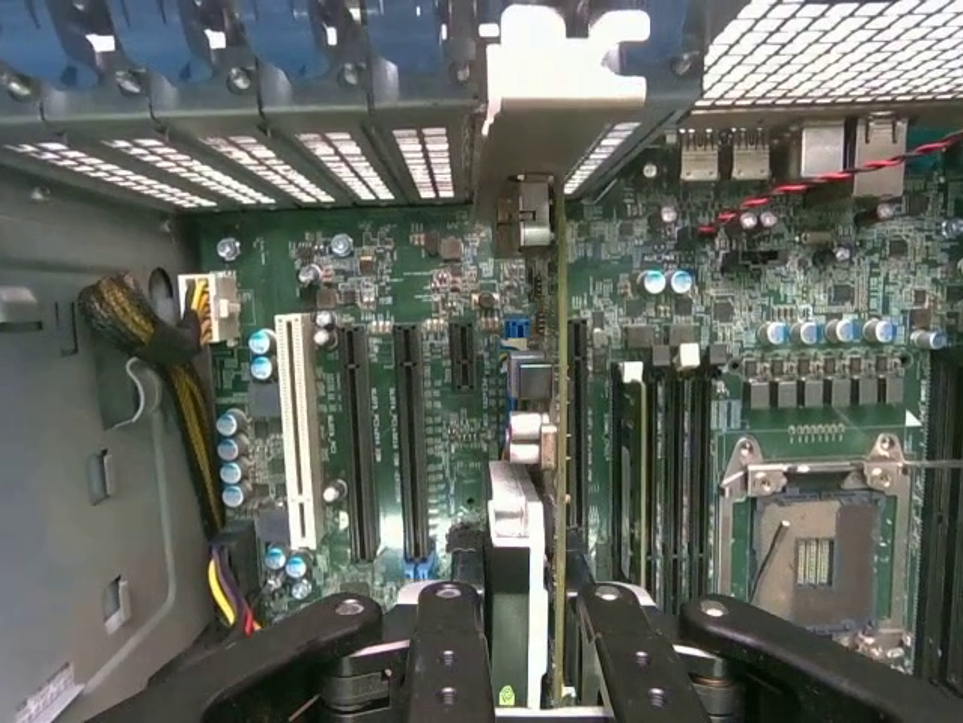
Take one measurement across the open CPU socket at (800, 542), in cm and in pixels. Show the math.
Physical span ≈ 7.7 cm
Opposite edges: (719, 540), (908, 546)
Span in the image = √((908 - 719)² + (546 - 540)²) = 189 px
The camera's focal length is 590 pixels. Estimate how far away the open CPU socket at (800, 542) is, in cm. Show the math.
Depth = focal length · physical span / span in the image = 590 · 7.7 / 189 = 24.0 cm
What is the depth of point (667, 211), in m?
0.208
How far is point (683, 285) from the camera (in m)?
0.216
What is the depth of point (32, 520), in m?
0.141
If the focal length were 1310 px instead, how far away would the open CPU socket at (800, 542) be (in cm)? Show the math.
Depth = focal length · physical span / span in the image = 1310 · 7.7 / 189 = 53.4 cm
